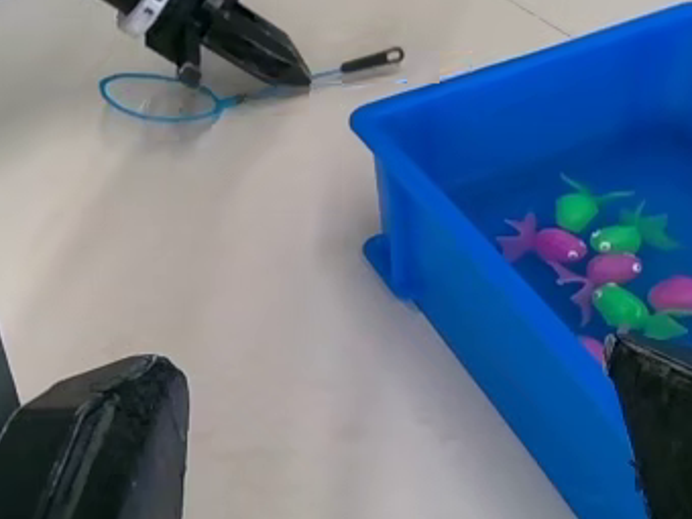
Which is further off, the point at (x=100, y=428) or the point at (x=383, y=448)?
The point at (x=383, y=448).
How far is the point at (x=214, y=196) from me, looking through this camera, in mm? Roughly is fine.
Around 445 millimetres.
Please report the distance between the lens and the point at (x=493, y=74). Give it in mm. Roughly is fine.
Around 351 millimetres.
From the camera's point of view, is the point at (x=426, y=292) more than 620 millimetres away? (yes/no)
No.
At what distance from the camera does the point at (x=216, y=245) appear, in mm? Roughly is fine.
Around 418 millimetres.
